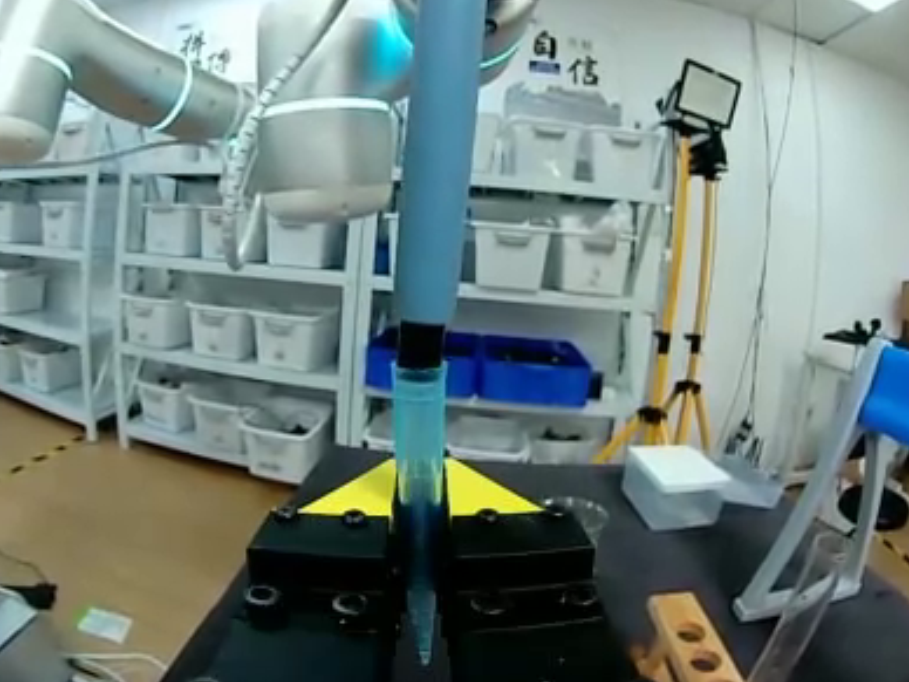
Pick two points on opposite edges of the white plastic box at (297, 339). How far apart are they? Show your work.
Physical span ≈ 23.1 cm
Endpoints: (296, 311), (298, 368)
Span in the image = √((298 − 296)² + (368 − 311)²) = 57 px
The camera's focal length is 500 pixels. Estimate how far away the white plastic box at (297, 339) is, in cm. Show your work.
Depth = focal length × physical span / span in the image = 500 × 23.1 / 57 = 202.6 cm
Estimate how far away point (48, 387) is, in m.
2.155
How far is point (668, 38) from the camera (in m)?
2.202
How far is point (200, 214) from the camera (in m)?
2.035
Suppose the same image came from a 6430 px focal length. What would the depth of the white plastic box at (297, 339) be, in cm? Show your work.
Depth = focal length × physical span / span in the image = 6430 × 23.1 / 57 = 2605.8 cm
